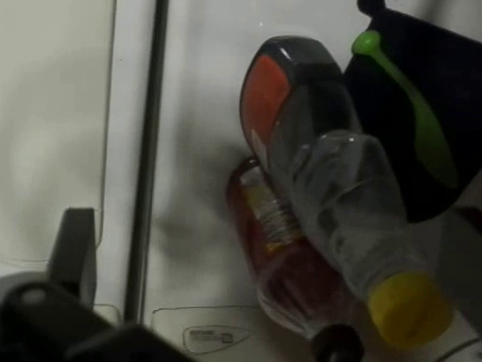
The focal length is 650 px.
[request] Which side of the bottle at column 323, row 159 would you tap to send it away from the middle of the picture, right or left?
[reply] left
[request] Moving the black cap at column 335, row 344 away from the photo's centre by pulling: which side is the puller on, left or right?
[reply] right
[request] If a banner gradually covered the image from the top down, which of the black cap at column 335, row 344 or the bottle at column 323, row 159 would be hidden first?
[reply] the bottle
